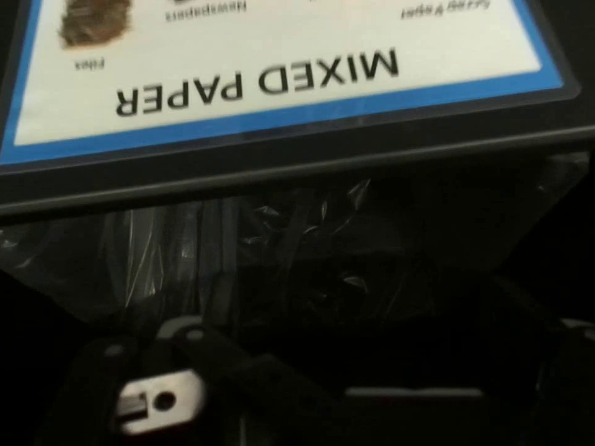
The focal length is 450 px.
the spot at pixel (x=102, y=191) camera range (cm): 21.5
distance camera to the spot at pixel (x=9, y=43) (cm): 26.2
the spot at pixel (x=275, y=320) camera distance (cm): 57.1
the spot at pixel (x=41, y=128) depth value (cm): 23.3
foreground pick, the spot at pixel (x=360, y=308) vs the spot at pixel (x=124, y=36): spot at pixel (x=124, y=36)
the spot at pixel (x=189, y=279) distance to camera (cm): 56.8
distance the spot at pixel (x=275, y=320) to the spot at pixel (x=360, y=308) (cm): 10.7
